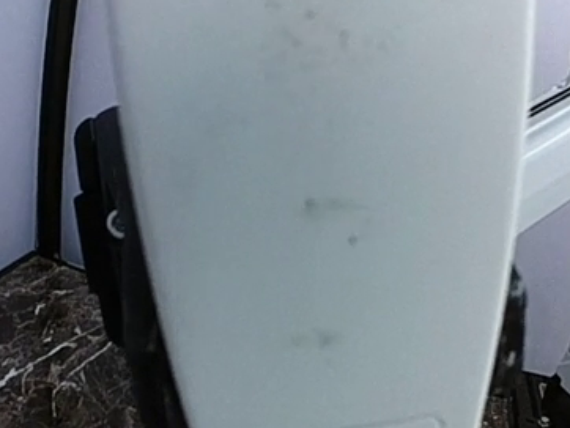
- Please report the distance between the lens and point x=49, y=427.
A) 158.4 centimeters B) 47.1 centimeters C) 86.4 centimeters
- B)
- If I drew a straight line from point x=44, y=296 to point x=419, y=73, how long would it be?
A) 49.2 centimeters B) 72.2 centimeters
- B)
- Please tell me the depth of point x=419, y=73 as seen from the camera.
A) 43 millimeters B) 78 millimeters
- A)
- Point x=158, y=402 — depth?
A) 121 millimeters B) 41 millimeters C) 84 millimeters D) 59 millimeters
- D)
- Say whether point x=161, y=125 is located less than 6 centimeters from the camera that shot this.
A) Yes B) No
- A)
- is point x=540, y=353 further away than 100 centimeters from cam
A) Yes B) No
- B)
